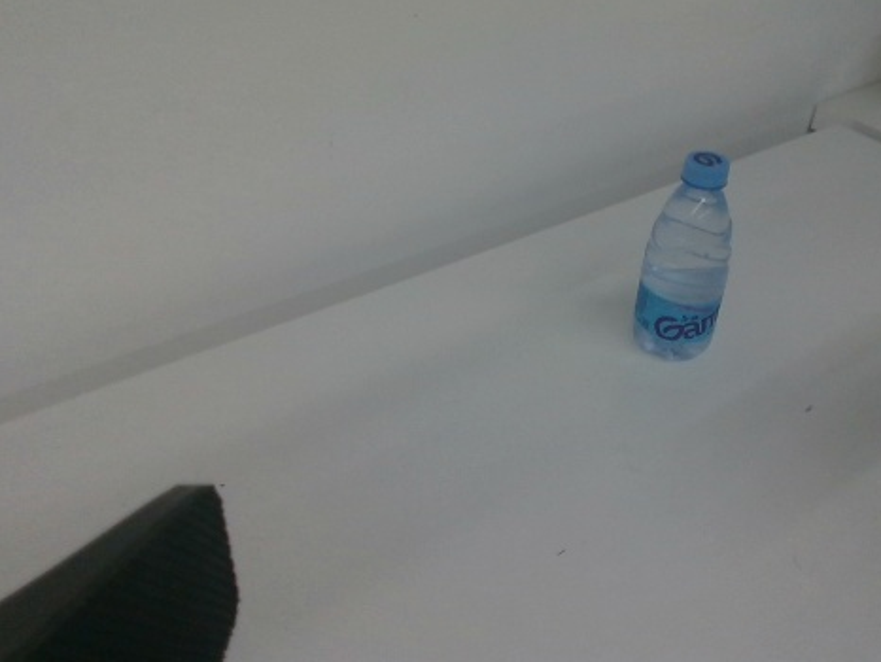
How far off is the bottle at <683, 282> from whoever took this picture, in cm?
about 62 cm
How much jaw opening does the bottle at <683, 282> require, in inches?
about 2 in
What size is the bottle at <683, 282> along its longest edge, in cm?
about 16 cm
